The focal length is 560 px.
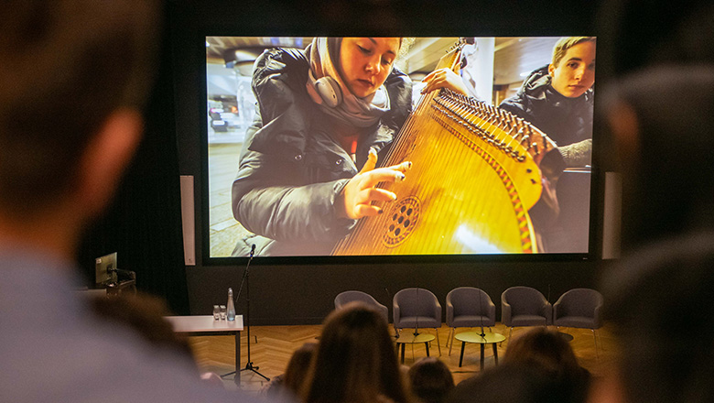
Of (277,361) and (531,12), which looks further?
(531,12)

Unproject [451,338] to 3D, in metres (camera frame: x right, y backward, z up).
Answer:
(1.16, -6.88, -1.67)

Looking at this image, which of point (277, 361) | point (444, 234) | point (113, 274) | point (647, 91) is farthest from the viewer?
point (444, 234)

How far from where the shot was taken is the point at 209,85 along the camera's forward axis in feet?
23.8

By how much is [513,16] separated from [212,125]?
4274mm

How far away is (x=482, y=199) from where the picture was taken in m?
7.51

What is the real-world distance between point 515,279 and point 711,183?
792 centimetres

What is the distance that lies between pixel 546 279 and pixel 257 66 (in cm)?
488

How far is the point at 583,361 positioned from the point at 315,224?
3581 millimetres

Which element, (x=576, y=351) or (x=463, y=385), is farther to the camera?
(x=576, y=351)

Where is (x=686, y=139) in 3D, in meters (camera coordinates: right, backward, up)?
(0.16, -0.27, 0.03)

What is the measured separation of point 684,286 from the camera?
0.24 meters

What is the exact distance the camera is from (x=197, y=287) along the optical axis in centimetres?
753

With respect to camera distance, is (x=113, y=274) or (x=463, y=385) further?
(x=113, y=274)

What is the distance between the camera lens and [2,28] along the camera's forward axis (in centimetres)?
21

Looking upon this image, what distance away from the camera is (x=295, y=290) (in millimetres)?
7613

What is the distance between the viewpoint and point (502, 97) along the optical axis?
7.51 m

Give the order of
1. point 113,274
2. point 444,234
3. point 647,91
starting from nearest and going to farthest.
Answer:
1. point 647,91
2. point 113,274
3. point 444,234

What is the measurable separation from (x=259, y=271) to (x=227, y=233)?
67cm

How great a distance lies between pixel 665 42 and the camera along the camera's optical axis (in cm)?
33

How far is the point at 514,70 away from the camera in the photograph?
7.54 m

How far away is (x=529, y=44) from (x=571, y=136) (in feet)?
4.49

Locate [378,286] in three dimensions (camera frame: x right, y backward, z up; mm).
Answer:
(293, -7676, -1153)
